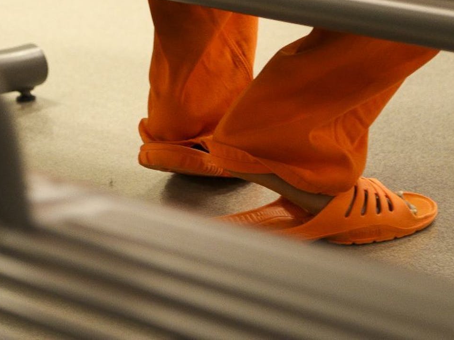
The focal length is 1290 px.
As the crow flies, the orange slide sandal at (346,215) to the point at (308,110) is 0.16 meters.
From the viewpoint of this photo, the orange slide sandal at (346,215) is 1.59 meters away.
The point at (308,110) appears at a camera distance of 1.51 meters.
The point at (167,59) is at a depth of 1.69 meters.
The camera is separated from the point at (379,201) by 1.62 meters.
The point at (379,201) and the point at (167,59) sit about 0.33 meters from each other.
